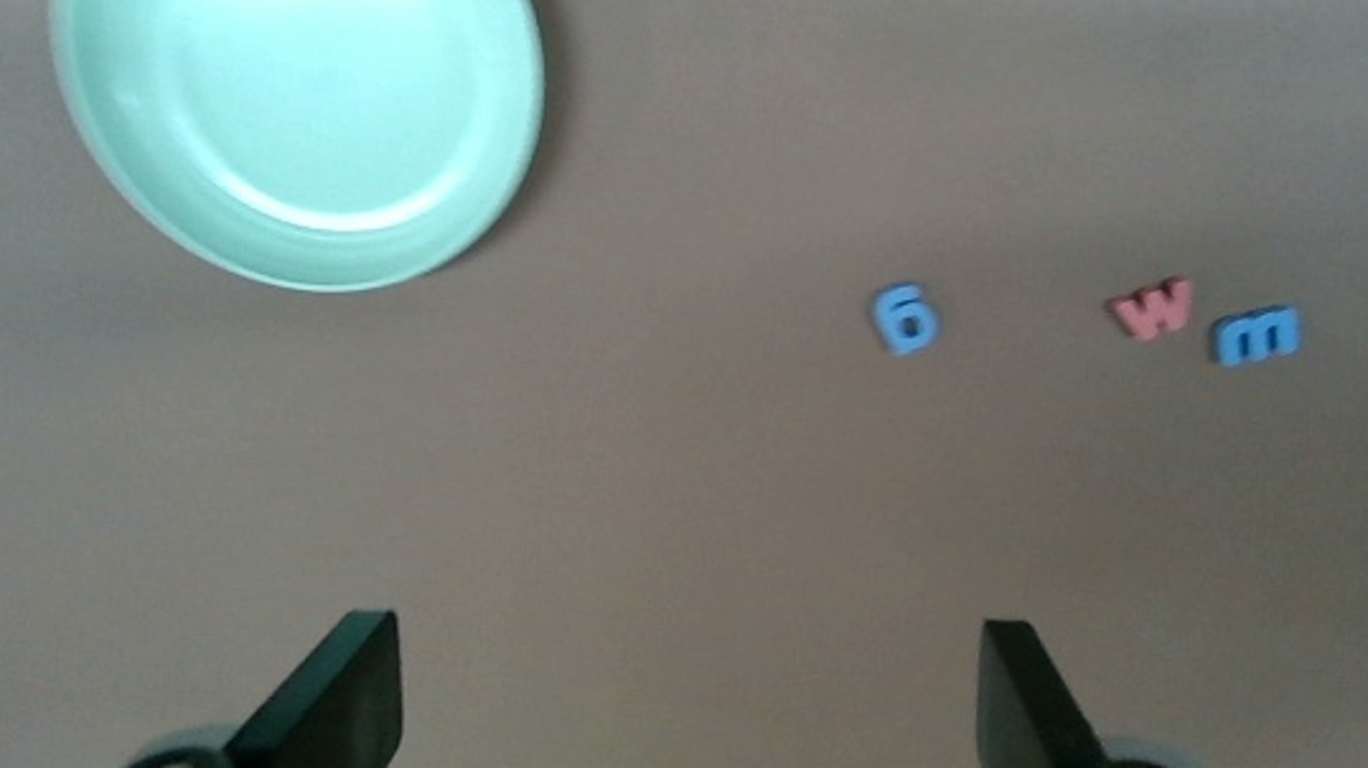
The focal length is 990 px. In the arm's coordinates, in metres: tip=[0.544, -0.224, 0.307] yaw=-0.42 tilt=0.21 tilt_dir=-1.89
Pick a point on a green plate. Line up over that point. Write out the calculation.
Green plate: at (296, 41)
Going straight down, the gripper lands at: (715, 229)
Gap right in the image ≈ -0.181 m
Gap up in the image ≈ 0.090 m
Image right, in the arm's axes = (cos(yaw), sin(yaw)) = (cos(-0.42), sin(-0.42)) = (0.913, -0.408)
Image up, in the arm's axes = (-sin(yaw), cos(yaw)) = (0.408, 0.913)
Move = gap right × image right + gap up × image up = -0.181 × (0.913, -0.408) + 0.090 × (0.408, 0.913) = (-0.129, 0.156) m
New position = tip + move = (0.544, -0.224) + (-0.129, 0.156) = (0.415, -0.068) m
Length of the move = √((-0.129)² + 0.156²) = 0.202 m
Lined up before moving (within 0.02 m)? 0.202 ≥ 0.02, so no
